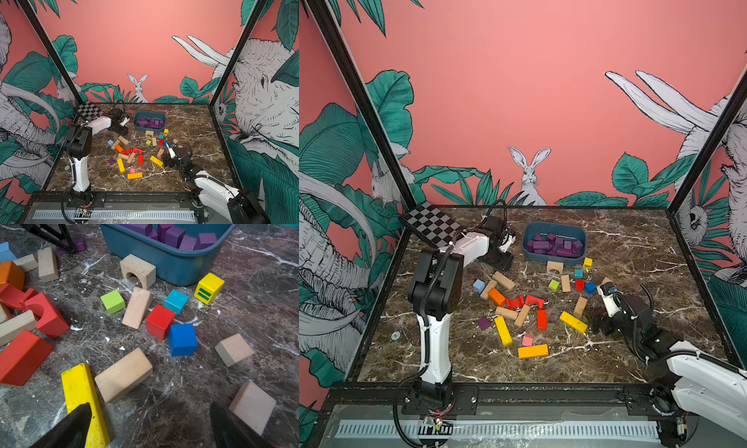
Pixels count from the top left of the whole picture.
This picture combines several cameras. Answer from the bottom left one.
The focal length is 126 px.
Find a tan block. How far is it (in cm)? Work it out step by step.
Location: (124, 375)
Opposite edges: (100, 392), (148, 360)
Span in pixels = √((148 − 100)² + (392 − 360)²) = 58 px
Physical span ≈ 5.9 cm
Distance = focal length × physical span / span in pixels = 126 × 5.9 / 58 = 12.8 cm
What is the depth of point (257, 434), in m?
0.065
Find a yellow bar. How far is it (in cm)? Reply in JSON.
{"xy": [81, 398], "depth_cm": 14.2}
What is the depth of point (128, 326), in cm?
19.9
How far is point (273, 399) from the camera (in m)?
0.136
